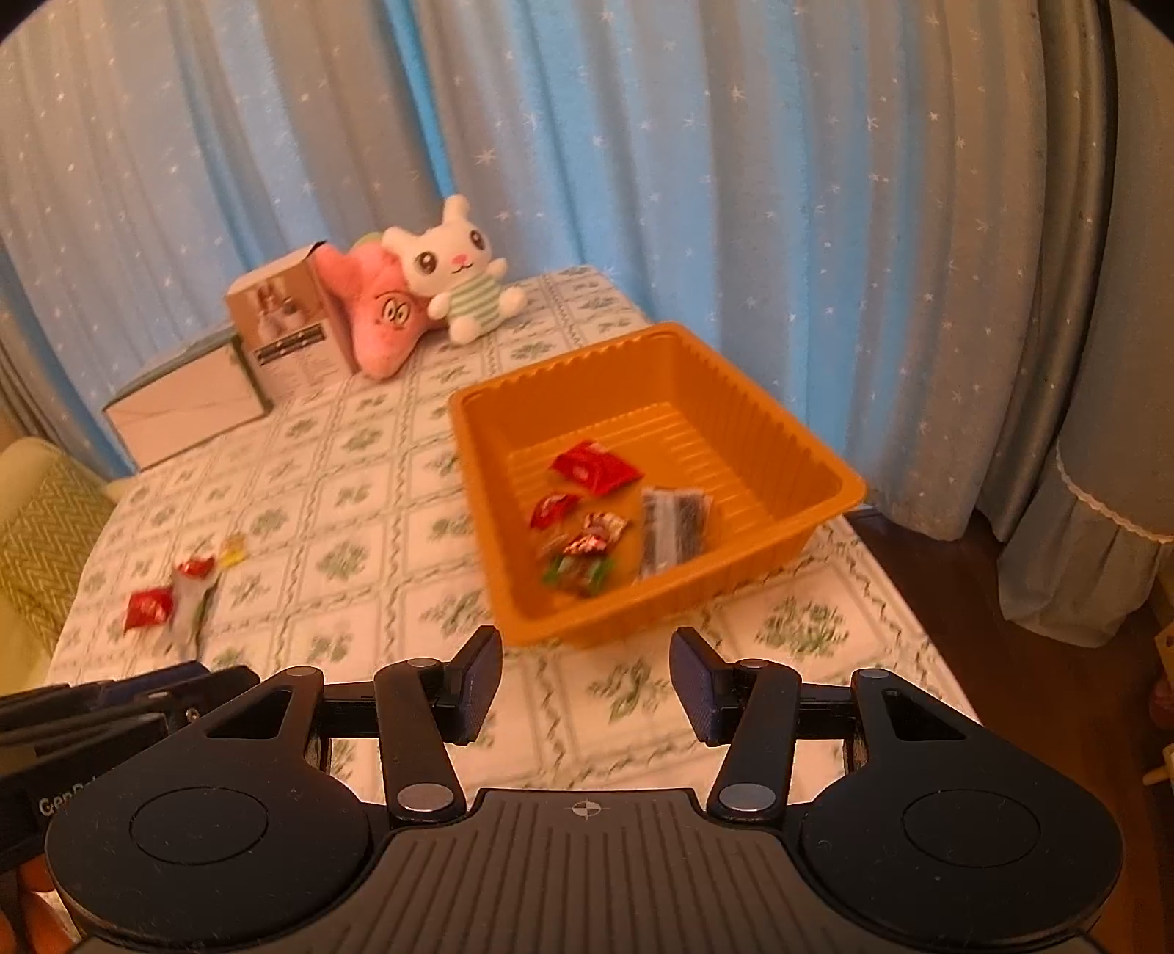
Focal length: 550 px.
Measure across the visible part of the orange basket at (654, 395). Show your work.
True size ~ 21.5 cm
Edge pixels: (477, 534), (803, 425)
Size in the image = sqrt((803 - 477)**2 + (534 - 425)**2) = 344 px
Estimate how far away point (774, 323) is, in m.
0.913
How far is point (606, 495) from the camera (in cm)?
41.8
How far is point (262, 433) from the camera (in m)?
0.639
